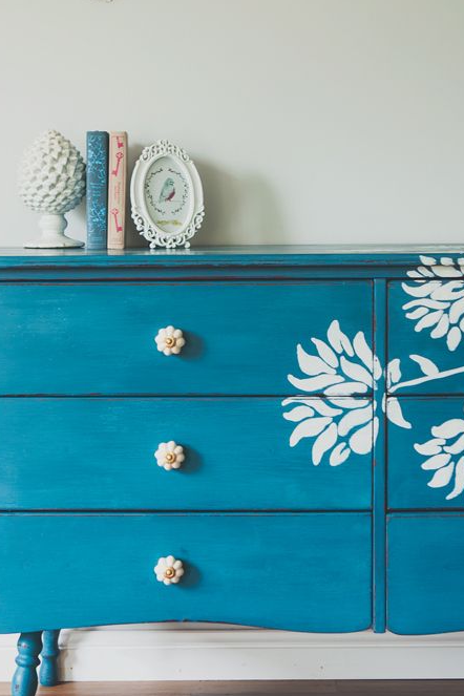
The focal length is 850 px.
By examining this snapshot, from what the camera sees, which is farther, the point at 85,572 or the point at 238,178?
the point at 238,178

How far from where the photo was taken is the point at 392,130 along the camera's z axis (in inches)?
75.0

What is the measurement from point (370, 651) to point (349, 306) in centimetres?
91

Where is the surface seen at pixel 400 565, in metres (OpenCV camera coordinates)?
(0.29, 0.38, 1.53)

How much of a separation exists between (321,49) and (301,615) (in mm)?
1181

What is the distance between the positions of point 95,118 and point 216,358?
0.70 metres

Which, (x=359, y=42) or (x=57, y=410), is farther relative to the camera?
(x=359, y=42)

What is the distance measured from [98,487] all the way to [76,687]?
2.19 ft

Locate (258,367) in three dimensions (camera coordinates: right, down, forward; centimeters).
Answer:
(5, 3, 150)

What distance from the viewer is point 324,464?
59.7 inches

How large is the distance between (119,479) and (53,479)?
12cm

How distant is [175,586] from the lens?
4.99 ft

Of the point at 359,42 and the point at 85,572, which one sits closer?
the point at 85,572

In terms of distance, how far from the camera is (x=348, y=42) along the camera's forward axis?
73.8 inches

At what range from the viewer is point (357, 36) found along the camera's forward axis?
1.87 m

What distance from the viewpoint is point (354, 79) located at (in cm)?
189

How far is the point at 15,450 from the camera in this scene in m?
1.49

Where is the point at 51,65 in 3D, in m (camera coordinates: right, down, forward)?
(-0.40, -0.63, 1.85)

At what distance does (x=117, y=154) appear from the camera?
1696mm

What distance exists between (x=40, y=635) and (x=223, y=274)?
2.56ft

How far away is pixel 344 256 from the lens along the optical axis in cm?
147
